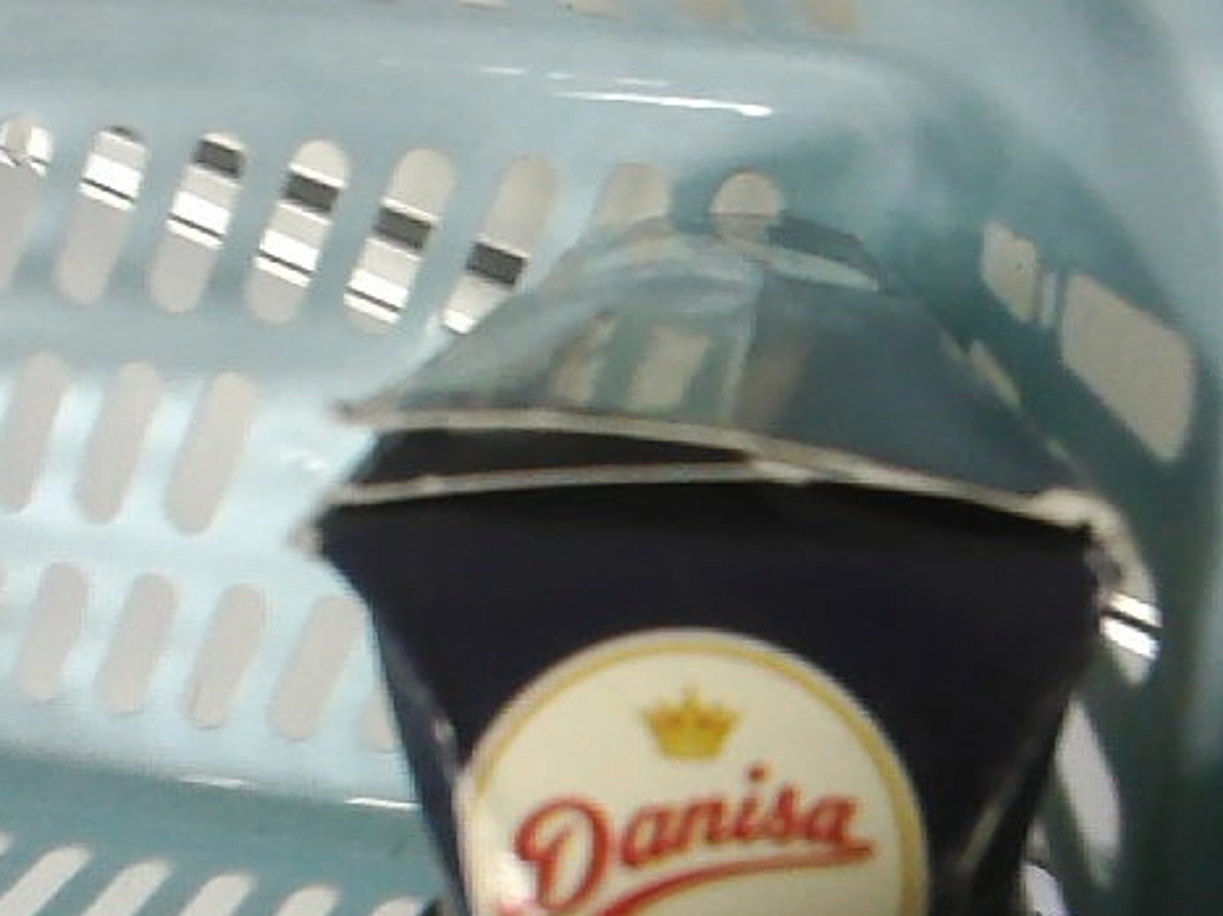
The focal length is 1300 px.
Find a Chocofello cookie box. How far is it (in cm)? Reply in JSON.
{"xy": [733, 589], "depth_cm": 7.1}
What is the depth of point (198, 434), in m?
0.230
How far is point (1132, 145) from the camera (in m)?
0.117
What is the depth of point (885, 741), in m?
0.071
